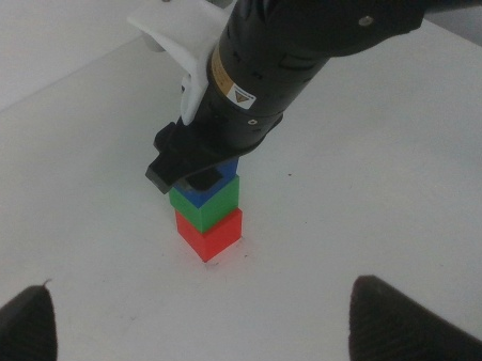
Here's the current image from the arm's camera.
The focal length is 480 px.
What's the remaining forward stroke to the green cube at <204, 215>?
31.1 cm

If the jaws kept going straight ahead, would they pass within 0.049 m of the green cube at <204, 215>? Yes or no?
no

